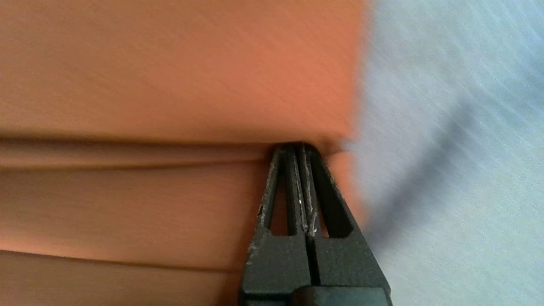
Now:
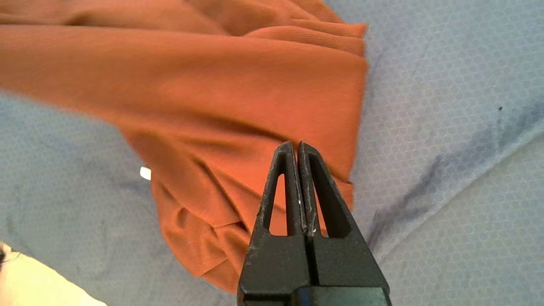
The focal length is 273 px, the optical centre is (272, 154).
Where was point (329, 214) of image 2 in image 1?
on the gripper
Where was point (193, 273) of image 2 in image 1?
out of view
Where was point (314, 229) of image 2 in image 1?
on the gripper
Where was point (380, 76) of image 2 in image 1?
out of view
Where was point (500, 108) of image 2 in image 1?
out of view
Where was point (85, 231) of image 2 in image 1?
out of view
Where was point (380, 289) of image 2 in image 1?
on the gripper
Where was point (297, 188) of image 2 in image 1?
on the gripper
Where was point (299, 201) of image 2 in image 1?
on the gripper
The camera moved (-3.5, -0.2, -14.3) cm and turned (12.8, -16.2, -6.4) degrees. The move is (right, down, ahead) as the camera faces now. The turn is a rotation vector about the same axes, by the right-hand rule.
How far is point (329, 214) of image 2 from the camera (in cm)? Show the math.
Same point in image 1: it moves with the camera, so can't triangulate
Depth by eye: about 9.5 cm
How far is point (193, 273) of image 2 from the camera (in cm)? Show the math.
Same point in image 1: out of view, so can't triangulate
Depth by eye: about 23.0 cm
